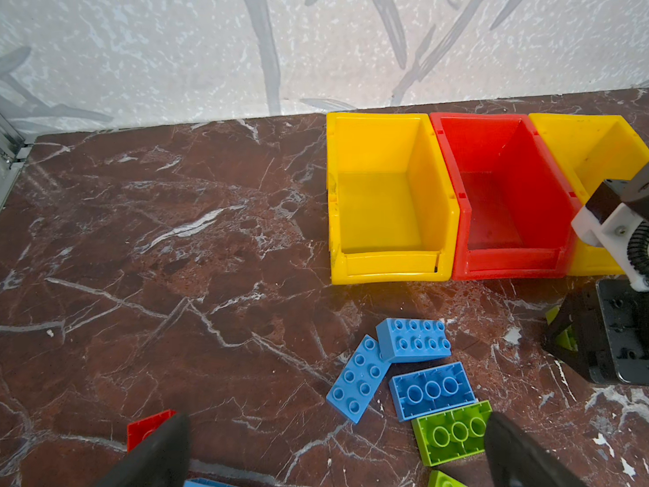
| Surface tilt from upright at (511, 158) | 5 degrees |
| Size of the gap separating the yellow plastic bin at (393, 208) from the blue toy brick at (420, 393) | 7.2 cm |
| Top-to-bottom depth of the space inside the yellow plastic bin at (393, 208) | 7.7 cm |
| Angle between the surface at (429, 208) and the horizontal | 88 degrees |
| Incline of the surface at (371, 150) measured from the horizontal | 90 degrees |
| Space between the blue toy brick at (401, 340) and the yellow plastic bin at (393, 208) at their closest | 3.9 cm |
